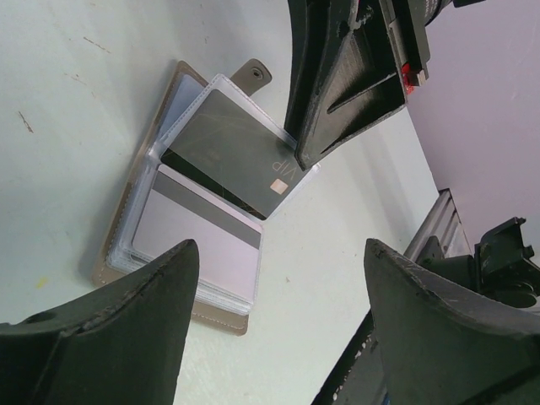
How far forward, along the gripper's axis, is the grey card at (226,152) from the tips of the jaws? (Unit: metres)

I'd say 0.082m.

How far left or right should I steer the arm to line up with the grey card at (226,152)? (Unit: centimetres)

From here, 3.3cm to the left.

